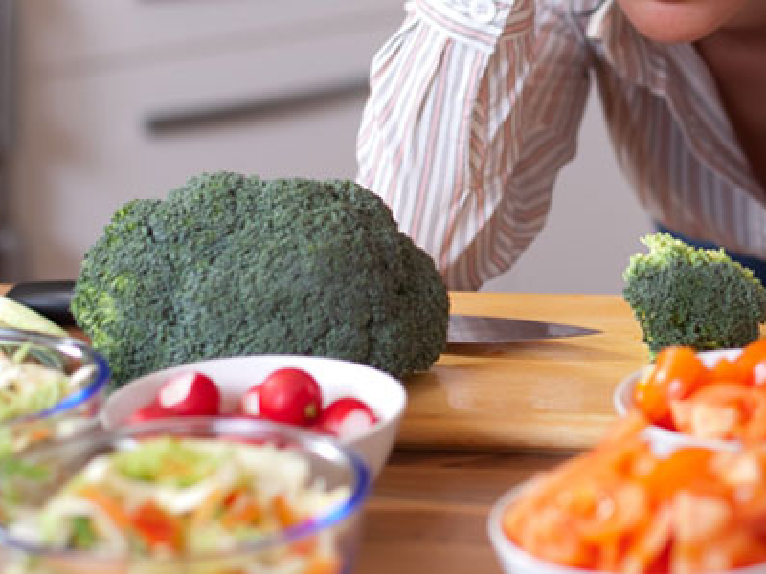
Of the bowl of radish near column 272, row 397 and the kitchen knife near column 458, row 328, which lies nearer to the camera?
The bowl of radish.

